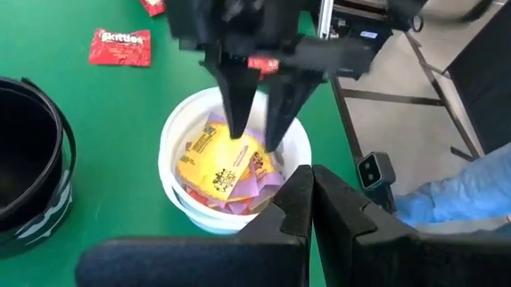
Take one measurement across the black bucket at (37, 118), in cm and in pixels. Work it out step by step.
True size ≈ 14.4 cm
Opposite edges: (37, 87), (37, 242)
Size in pixels = 242 - 87 = 155 px
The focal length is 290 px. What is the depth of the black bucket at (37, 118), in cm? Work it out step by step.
Distance = focal length × true size / size in pixels = 290 × 14.4 / 155 = 26.9 cm
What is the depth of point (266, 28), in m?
0.22
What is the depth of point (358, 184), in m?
0.44
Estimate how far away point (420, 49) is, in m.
2.38
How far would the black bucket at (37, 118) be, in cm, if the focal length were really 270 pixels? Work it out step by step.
Distance = focal length × true size / size in pixels = 270 × 14.4 / 155 = 25.1 cm
